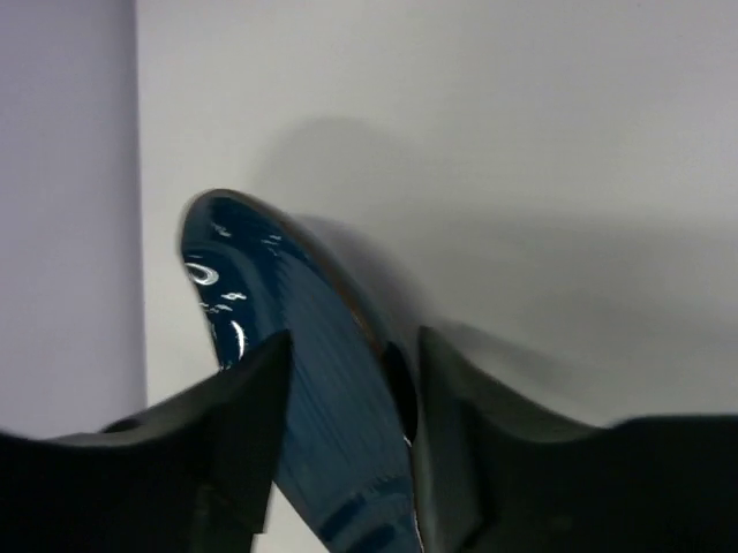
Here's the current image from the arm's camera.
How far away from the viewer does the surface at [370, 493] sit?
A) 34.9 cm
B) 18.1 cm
B
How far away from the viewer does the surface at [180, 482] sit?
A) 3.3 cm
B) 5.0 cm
B
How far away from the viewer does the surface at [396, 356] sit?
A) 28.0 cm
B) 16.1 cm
B
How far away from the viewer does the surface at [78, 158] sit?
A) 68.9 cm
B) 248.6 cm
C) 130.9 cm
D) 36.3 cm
D
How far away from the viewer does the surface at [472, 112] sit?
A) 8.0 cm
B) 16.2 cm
B
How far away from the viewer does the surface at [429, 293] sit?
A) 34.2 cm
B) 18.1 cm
B
